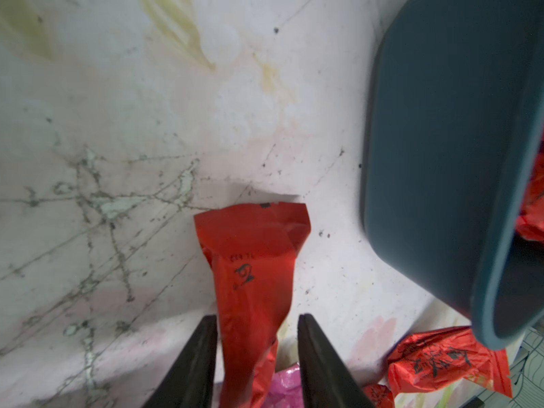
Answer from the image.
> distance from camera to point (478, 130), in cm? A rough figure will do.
about 8cm
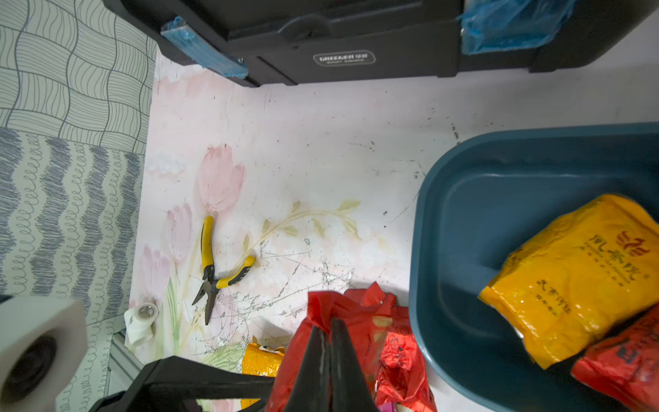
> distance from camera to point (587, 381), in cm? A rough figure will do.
about 14cm
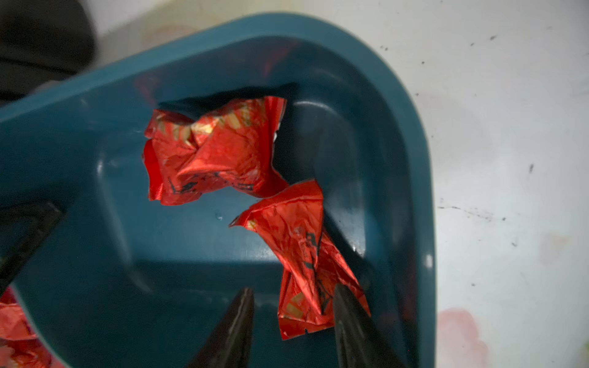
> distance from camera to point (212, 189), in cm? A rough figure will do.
about 12cm
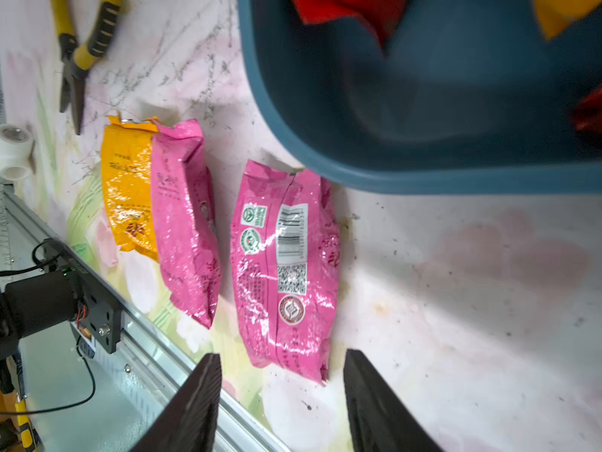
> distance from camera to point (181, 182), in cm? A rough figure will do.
about 14cm
